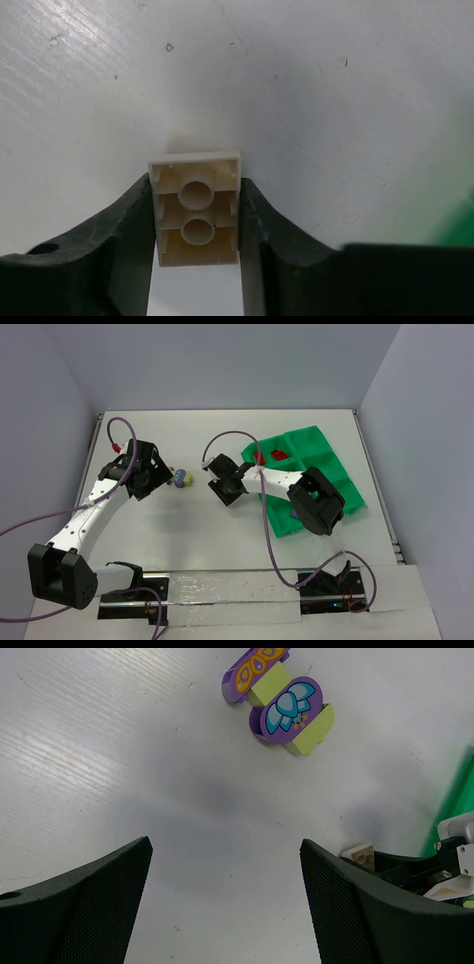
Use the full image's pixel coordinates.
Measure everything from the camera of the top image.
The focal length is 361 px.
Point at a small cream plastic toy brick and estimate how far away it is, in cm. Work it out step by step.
Position in the image: (197, 233)
Edge pixels: (194, 153), (199, 265)
Apparent size = sqrt((199 - 194)^2 + (265 - 153)^2) = 112 px
Actual size: about 4.3 cm
Depth = focal length * actual size / apparent size = 361 * 4.3 / 112 = 13.9 cm
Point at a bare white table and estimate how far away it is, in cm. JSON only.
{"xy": [49, 59], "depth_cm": 12.5}
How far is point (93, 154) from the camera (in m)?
0.141
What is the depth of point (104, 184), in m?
0.147
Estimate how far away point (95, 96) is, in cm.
13.1
